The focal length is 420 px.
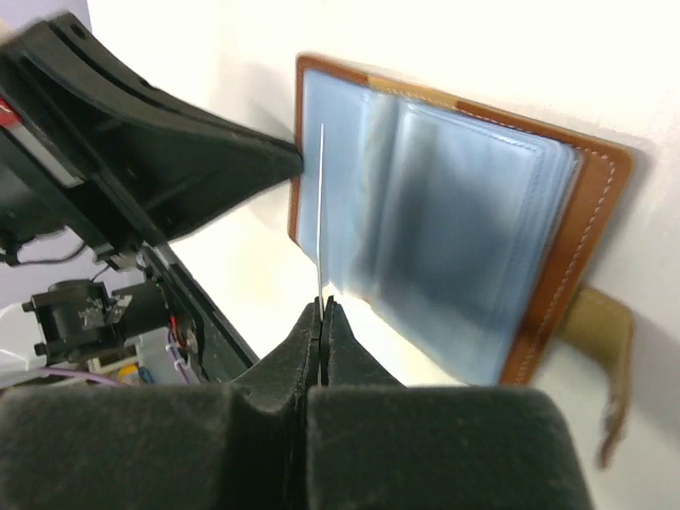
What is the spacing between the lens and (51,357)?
424mm

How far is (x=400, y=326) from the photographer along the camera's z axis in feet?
0.591

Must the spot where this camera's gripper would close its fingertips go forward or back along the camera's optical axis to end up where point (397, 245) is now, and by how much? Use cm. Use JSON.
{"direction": "forward", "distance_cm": 1.9}

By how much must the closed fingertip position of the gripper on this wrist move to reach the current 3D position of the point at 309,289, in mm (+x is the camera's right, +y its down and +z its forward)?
(-14, 0, 107)

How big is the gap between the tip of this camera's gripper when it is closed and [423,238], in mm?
46

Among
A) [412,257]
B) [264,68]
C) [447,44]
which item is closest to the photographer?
[447,44]

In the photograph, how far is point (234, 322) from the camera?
0.377 m

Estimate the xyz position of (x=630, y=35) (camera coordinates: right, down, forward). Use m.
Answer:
(0.071, -0.055, 0.102)

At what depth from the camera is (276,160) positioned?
207 millimetres

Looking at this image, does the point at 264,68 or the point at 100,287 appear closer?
the point at 264,68

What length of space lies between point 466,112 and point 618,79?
0.042 metres

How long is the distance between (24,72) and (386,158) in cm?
13.7

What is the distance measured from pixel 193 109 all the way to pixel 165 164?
0.098 feet

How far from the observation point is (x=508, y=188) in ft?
0.406

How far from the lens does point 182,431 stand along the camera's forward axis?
32 mm

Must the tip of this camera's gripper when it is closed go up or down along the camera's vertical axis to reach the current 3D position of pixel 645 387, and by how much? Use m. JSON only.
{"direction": "down", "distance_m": 0.018}

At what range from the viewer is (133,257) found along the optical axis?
0.645 feet

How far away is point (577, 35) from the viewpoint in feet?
0.364

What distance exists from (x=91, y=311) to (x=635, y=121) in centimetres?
50.7

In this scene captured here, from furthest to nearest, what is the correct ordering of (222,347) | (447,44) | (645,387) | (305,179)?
1. (222,347)
2. (305,179)
3. (447,44)
4. (645,387)

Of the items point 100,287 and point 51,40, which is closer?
point 51,40

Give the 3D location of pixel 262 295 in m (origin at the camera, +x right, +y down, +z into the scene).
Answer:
(-0.060, 0.029, 0.314)

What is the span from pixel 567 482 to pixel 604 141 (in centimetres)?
10.7

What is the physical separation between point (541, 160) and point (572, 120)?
16 mm

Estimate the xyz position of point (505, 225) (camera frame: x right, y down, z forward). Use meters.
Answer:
(0.050, -0.010, 0.128)

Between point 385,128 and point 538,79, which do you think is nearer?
point 538,79

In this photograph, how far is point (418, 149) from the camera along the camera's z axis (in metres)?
0.147
